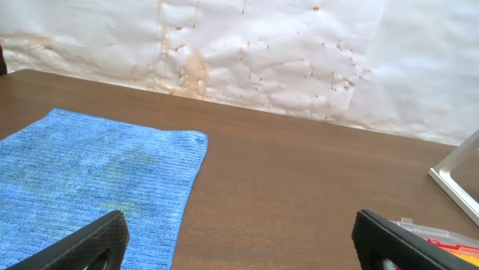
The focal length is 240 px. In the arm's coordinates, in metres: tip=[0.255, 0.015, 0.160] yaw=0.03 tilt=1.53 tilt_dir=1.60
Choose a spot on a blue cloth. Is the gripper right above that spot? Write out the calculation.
Blue cloth: pixel (88, 165)
Where the gripper would land: below the picture
Error right in the picture ≈ -0.198 m
Error up in the picture ≈ 0.203 m
Picture right, in the arm's axes = (cos(yaw), sin(yaw)) = (cos(0.03), sin(0.03)) = (1.000, 0.030)
Picture up, in the arm's axes = (-sin(yaw), cos(yaw)) = (-0.030, 1.000)
Move = error right × picture right + error up × picture up = -0.198 × (1.000, 0.030) + 0.203 × (-0.030, 1.000) = (-0.204, 0.197) m
Target = tip + move = (0.255, 0.015) + (-0.204, 0.197) = (0.051, 0.212) m
Length of the move = √((-0.204)² + 0.197²) = 0.284 m
Lined up (within 0.02 m)? 0.284 ≥ 0.02, so no
